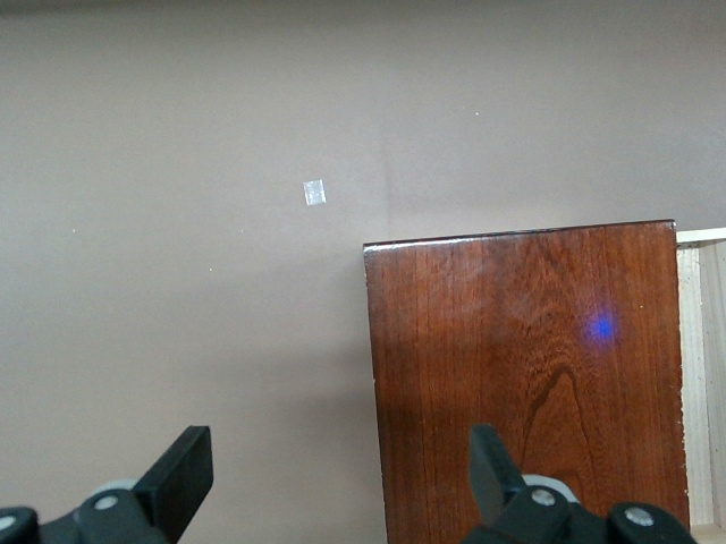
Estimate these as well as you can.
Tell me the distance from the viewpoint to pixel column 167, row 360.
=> The scene depth at pixel column 167, row 360 is 22.6 inches.
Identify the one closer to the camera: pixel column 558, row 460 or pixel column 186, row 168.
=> Measured from the camera, the closer of pixel column 558, row 460 and pixel column 186, row 168 is pixel column 558, row 460.
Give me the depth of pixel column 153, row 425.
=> Pixel column 153, row 425 has a depth from the camera of 22.8 inches.
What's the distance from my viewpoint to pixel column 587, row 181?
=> Pixel column 587, row 181 is at a depth of 22.2 inches.
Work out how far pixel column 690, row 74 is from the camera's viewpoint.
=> Seen from the camera, pixel column 690, row 74 lies at a depth of 22.0 inches.
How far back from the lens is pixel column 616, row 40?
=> The distance between the camera and pixel column 616, row 40 comes out to 21.9 inches.
